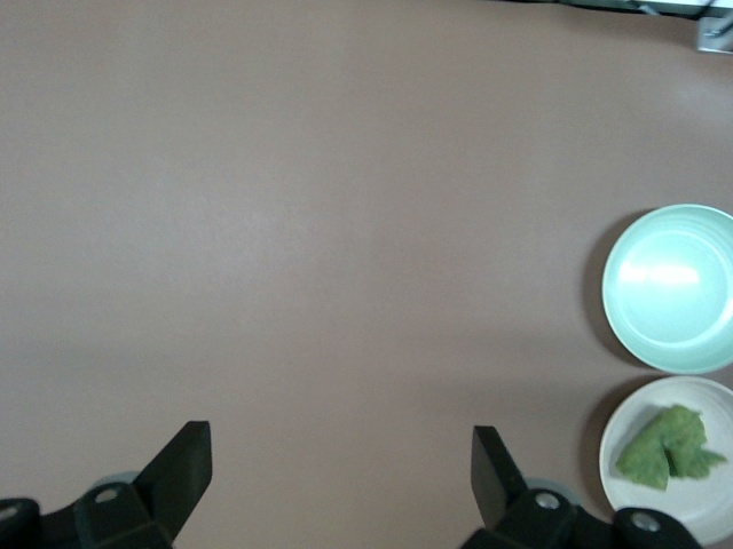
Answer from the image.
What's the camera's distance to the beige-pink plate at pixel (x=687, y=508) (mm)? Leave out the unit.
535
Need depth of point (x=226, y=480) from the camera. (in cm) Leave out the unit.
54.3
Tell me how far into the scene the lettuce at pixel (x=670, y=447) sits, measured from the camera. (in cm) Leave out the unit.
52.0
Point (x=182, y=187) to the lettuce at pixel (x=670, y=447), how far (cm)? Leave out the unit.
66.3
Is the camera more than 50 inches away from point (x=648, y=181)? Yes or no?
no
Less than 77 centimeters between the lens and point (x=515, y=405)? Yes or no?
yes
